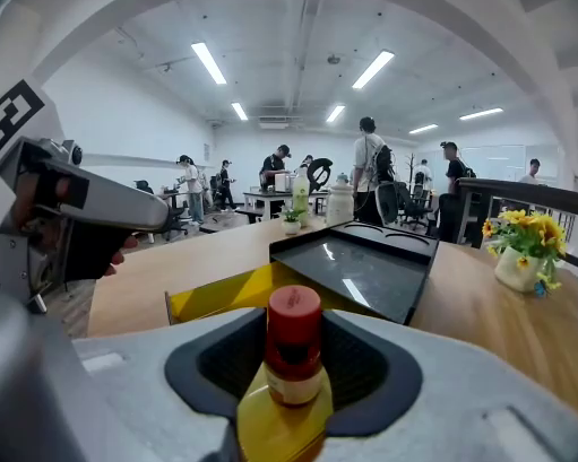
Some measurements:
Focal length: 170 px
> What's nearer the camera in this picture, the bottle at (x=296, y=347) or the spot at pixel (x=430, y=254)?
the bottle at (x=296, y=347)
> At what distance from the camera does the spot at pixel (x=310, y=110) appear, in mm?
about 4849 millimetres
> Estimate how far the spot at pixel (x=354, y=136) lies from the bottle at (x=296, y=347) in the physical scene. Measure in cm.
about 651.6 centimetres
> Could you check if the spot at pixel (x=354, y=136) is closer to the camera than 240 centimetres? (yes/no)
no
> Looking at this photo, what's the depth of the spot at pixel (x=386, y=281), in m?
about 0.186 metres
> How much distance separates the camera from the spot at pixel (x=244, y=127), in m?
about 5.223 metres
